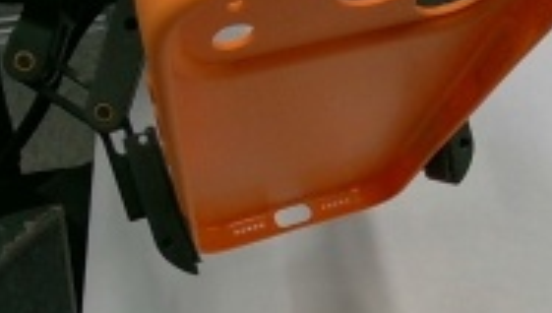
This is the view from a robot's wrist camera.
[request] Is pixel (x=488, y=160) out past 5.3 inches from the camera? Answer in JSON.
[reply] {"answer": true}
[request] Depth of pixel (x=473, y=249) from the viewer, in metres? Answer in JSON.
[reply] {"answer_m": 0.253}
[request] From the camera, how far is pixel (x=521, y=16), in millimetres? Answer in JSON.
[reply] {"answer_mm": 121}
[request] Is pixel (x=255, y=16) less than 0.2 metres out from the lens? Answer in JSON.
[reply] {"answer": true}
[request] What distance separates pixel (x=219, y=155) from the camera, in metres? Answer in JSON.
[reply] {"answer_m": 0.148}
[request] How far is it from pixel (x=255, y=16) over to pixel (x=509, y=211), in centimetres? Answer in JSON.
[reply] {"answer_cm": 20.3}
